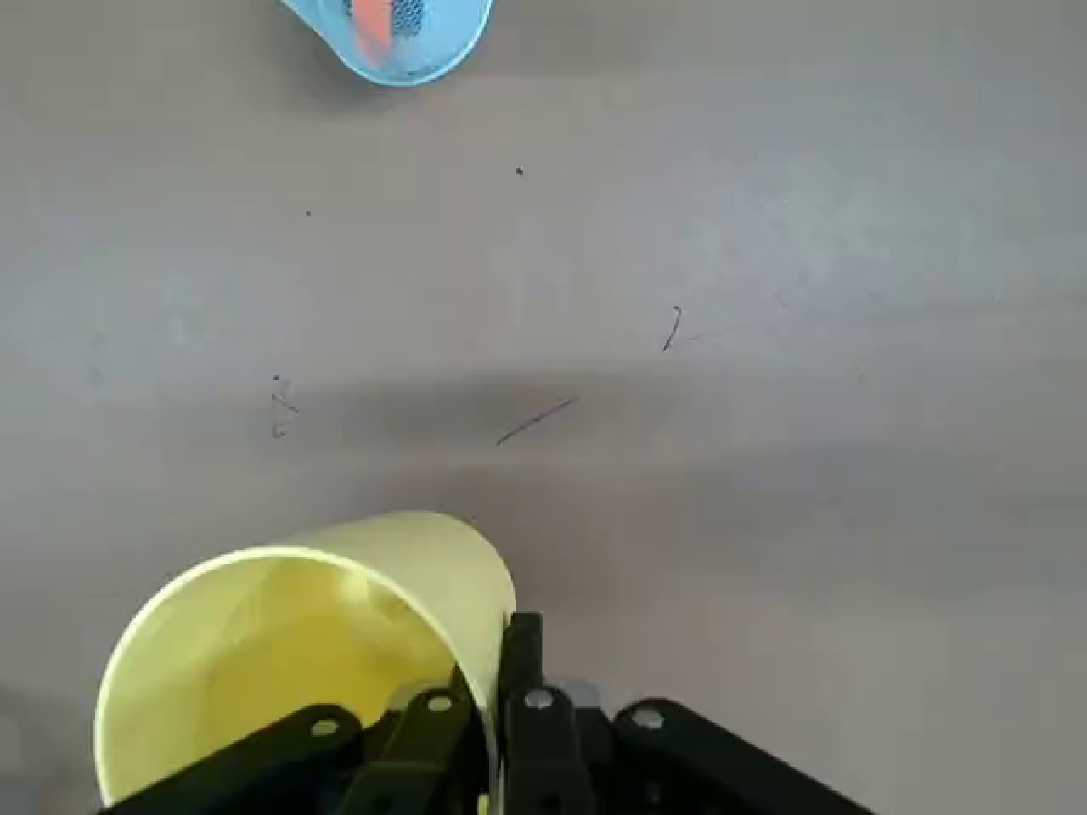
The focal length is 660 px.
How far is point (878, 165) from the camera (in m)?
0.267
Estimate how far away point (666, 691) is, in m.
0.314
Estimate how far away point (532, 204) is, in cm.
29.3
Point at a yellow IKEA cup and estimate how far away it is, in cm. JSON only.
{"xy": [342, 615], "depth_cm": 18.4}
